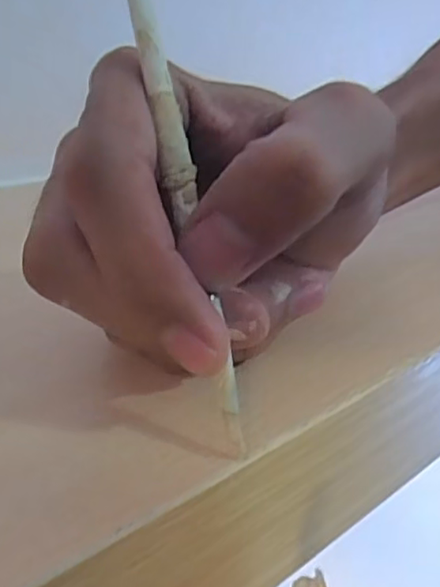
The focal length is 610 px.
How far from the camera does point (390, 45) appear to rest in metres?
1.096

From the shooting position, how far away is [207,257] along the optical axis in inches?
4.80

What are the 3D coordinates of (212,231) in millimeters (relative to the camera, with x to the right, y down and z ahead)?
(-2, -12, 120)

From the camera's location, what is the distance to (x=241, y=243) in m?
0.119

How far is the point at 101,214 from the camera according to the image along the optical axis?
11.8 centimetres

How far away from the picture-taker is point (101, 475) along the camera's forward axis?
12.0cm

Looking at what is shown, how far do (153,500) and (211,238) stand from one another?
0.051m

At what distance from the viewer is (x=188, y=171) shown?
0.428 feet

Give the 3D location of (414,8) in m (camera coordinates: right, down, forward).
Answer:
(0.324, -0.481, 1.032)

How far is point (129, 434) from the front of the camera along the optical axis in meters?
0.132

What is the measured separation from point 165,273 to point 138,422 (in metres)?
0.040

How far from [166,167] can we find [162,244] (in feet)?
0.076

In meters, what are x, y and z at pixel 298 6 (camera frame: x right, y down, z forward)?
(0.124, -0.467, 0.994)

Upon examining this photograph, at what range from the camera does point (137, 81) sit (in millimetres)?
137

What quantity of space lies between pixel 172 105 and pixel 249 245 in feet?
0.130

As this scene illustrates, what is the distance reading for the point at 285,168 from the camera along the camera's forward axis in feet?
0.362
